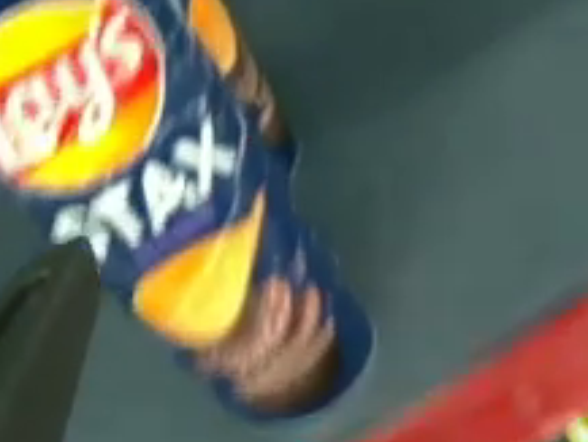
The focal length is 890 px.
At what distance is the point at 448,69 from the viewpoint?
414 millimetres

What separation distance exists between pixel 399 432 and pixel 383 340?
37 millimetres

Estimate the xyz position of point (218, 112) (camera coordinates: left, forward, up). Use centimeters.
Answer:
(1.9, 24.2, 2.7)

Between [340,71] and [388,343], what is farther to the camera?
[340,71]

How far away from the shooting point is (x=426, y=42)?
0.433 m

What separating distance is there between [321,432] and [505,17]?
0.715ft

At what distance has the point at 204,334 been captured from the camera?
0.918 ft

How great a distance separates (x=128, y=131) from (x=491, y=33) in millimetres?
243

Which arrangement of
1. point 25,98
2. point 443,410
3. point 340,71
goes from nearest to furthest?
point 25,98
point 443,410
point 340,71

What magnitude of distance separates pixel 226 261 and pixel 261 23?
26.5 centimetres

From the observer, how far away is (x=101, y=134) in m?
0.220

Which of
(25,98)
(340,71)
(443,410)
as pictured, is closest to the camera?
(25,98)

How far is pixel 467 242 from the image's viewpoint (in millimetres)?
345

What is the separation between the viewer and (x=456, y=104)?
0.397 metres

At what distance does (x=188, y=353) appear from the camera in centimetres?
29.4

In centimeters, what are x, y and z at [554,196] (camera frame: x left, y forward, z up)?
(-10.1, 34.1, 0.9)

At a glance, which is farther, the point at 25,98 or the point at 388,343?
the point at 388,343

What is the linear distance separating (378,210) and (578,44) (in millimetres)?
116

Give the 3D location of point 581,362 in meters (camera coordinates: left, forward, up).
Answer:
(-0.106, 0.319, -0.052)

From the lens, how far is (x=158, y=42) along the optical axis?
0.221 metres

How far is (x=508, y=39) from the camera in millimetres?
410

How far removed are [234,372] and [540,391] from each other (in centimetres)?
11.3
